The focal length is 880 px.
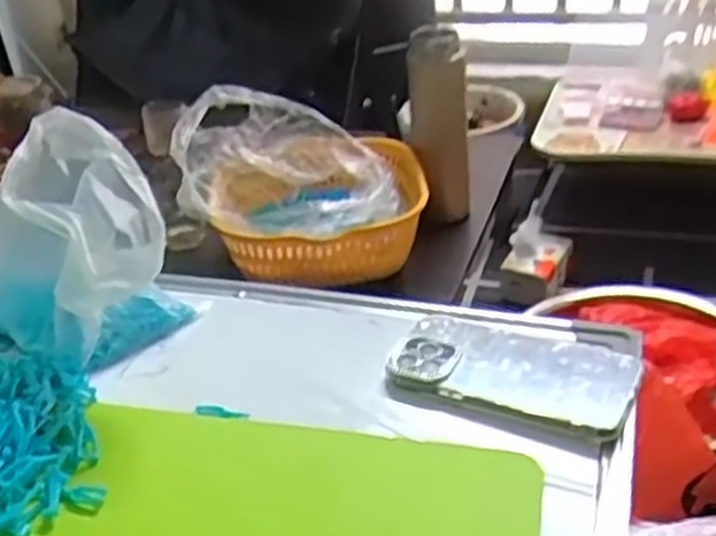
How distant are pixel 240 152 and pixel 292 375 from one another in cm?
34.8

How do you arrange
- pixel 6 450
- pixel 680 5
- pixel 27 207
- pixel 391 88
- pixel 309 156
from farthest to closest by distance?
1. pixel 680 5
2. pixel 391 88
3. pixel 309 156
4. pixel 27 207
5. pixel 6 450

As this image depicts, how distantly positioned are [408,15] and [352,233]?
1.019m

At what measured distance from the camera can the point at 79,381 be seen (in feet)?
1.977

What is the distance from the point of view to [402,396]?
596 millimetres

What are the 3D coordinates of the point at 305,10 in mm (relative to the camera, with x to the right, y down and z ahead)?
(-93, -451, 1546)

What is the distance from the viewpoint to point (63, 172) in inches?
24.85

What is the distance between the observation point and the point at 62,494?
521 mm

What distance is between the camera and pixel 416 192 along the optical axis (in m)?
0.875

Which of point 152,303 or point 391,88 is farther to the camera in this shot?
point 391,88

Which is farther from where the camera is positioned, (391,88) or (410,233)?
(391,88)

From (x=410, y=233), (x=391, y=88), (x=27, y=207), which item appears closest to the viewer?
(x=27, y=207)

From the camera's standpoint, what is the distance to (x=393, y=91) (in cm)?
113.4

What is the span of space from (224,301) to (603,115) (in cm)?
104.7

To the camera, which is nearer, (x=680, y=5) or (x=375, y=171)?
(x=375, y=171)

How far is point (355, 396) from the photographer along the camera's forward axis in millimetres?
606

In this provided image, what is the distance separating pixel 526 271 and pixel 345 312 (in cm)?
84.7

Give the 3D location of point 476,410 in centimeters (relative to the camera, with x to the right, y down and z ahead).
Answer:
(7.7, 9.3, 57.0)

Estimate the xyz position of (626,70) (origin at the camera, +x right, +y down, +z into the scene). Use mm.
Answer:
(505, -371, 1647)

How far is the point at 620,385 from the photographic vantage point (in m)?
0.568

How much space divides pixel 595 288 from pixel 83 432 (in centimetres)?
91.8

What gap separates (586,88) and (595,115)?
0.272ft

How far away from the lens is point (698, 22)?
1.662 m
